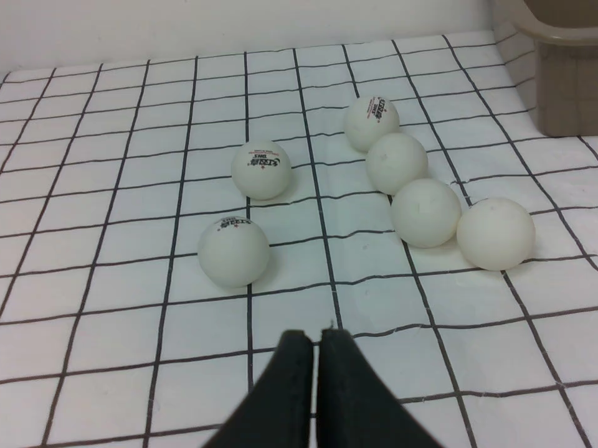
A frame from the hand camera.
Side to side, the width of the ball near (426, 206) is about four centimetres.
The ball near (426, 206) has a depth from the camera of thirty-one centimetres.
